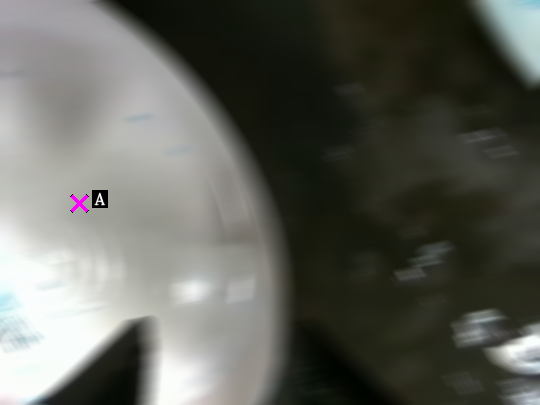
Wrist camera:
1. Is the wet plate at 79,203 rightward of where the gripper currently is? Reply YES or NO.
NO
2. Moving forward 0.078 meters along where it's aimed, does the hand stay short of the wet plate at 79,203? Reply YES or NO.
NO
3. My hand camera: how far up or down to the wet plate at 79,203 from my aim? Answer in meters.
0.018 meters up
